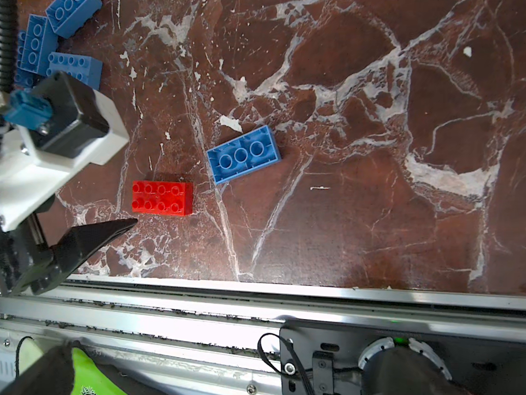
Going by the picture, should the blue lego at (83,67) be shifted right or left to make it more off-centre?
A) right B) left
B) left
On a mirror-reversed display of this view, which side of the blue brick at (248,153) would the blue lego at (83,67) show up on, left or right?
A) right B) left
A) right
